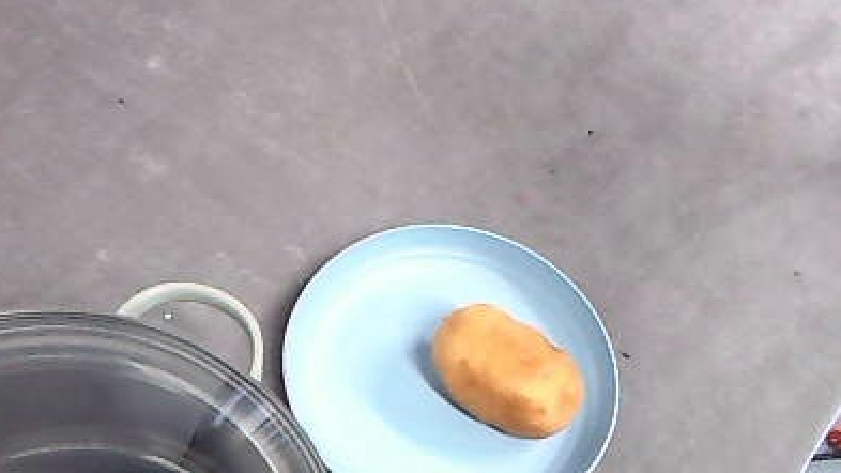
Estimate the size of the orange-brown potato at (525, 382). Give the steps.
Real span ≈ 9.5 cm
Opposite edges: (435, 335), (576, 410)
Apparent span = sqrt((576 - 435)^2 + (410 - 335)^2) = 160 px
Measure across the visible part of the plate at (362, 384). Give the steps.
Real span ≈ 20.1 cm
Opposite edges: (286, 347), (618, 398)
Apparent span = sqrt((618 - 286)^2 + (398 - 347)^2) = 336 px
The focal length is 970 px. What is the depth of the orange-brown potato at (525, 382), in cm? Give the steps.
Depth = focal length * real span / apparent span = 970 * 9.5 / 160 = 57.6 cm
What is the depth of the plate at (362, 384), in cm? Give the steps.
Depth = focal length * real span / apparent span = 970 * 20.1 / 336 = 58.0 cm
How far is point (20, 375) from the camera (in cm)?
41.4
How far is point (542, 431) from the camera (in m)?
0.559
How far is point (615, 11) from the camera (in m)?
0.788
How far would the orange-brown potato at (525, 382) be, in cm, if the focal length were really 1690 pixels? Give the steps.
Depth = focal length * real span / apparent span = 1690 * 9.5 / 160 = 100.3 cm
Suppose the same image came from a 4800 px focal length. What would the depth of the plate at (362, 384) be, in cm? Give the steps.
Depth = focal length * real span / apparent span = 4800 * 20.1 / 336 = 287.1 cm
